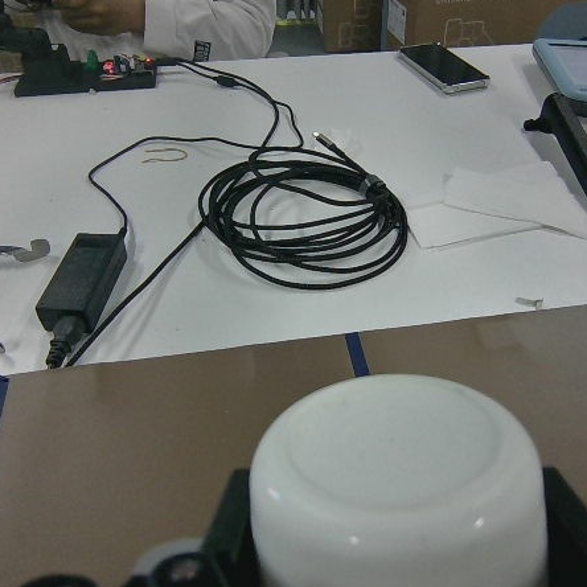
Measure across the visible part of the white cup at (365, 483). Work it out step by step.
Real size ≈ 5.6 cm
Endpoints: (250, 483), (541, 483)
Size in the image = 541 - 250 = 291 px
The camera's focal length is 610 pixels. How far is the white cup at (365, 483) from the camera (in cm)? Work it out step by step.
Depth = focal length · real size / size in the image = 610 · 5.6 / 291 = 11.7 cm
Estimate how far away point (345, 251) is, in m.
0.63
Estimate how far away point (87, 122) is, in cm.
83.1
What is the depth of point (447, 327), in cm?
45.2
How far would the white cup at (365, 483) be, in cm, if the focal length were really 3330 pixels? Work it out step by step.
Depth = focal length · real size / size in the image = 3330 · 5.6 / 291 = 64.1 cm
